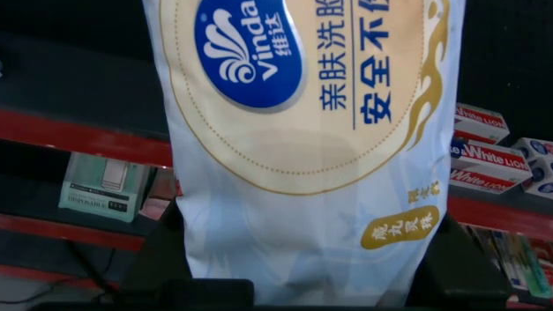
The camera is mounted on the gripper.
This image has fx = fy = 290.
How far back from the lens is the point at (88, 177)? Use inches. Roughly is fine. 27in
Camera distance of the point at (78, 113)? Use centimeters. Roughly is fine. 37cm
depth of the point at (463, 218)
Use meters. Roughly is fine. 0.43m
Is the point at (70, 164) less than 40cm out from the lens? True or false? False
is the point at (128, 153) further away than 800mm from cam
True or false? False
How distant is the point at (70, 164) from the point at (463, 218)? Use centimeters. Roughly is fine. 80cm
